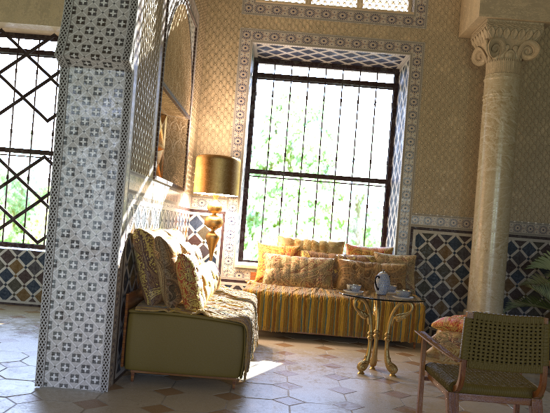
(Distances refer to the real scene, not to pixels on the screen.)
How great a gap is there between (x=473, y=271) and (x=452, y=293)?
0.89 meters

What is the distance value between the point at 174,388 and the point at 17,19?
791cm

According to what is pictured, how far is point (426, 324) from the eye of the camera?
35.8 feet

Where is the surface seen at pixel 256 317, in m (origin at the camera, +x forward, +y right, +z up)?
(7.96, -0.24, -1.43)

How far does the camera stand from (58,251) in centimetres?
598

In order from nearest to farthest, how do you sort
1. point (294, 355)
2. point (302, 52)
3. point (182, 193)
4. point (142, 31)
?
point (142, 31) < point (294, 355) < point (182, 193) < point (302, 52)

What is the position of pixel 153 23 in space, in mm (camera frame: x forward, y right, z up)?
(6865, -1334, 1998)

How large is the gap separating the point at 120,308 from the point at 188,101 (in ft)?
14.4

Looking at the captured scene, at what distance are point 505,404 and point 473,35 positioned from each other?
6.61 m

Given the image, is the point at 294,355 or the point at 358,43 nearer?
the point at 294,355

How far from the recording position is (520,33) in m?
10.1

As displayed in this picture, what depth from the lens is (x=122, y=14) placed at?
19.8ft

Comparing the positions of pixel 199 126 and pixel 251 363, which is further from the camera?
pixel 199 126

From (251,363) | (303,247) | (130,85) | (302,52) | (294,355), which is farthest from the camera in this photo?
(302,52)

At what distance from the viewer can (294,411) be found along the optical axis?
5.77 meters

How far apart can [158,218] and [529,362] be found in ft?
16.3

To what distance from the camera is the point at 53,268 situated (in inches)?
235

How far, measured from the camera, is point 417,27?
1111 centimetres

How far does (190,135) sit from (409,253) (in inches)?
170

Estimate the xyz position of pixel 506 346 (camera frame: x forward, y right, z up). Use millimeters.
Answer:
(4520, 1705, -1025)

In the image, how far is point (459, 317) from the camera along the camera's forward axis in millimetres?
8774

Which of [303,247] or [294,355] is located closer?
[294,355]

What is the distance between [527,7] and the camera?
32.8 feet
